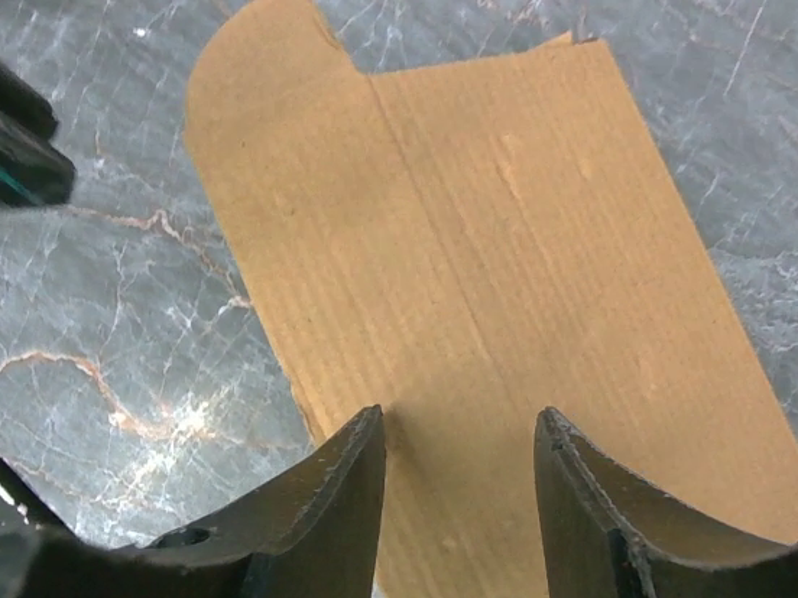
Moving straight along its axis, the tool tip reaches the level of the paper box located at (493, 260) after 4.3 cm.
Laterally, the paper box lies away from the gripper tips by 0.9 cm right.
